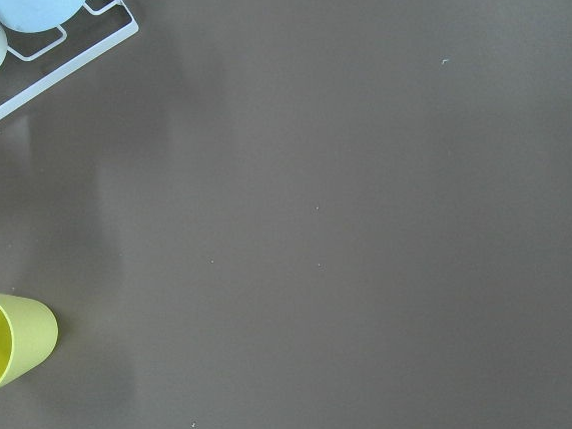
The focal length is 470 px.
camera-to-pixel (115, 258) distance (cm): 39.9
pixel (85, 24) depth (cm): 42.7
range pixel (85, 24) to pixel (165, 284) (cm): 24.5
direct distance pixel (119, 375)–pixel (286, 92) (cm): 28.0
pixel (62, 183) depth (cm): 40.9
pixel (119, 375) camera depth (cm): 38.5
